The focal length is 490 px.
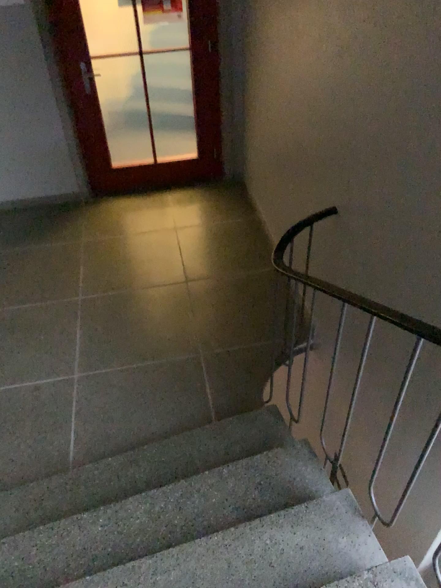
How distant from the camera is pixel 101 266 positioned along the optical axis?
3547 mm

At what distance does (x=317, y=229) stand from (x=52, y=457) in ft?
5.71

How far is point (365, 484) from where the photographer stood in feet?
7.73

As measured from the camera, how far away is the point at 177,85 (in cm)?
388

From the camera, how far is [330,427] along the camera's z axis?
2.85m

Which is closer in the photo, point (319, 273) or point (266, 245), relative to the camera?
point (319, 273)

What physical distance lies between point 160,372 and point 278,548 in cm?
136

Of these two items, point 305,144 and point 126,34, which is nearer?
point 305,144

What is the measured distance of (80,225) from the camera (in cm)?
397

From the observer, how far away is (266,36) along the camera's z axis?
313 centimetres

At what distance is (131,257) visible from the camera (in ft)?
11.9

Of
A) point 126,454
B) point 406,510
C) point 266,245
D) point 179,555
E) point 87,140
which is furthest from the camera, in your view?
point 87,140

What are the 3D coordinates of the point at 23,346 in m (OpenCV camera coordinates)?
(-1.19, 0.36, 2.97)

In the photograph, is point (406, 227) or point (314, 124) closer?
point (406, 227)

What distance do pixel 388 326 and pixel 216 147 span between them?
9.19 ft

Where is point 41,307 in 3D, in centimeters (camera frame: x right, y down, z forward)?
(-117, 13, 323)

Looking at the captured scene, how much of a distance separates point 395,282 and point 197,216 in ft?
7.88

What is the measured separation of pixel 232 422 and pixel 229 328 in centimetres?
76

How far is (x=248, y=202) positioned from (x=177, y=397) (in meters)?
1.98

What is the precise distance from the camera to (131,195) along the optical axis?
4.30 meters

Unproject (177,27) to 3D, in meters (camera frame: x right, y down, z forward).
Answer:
(-0.32, -1.93, 3.64)

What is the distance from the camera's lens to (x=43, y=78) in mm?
3637

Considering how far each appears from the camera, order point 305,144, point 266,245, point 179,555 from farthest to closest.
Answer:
1. point 266,245
2. point 305,144
3. point 179,555
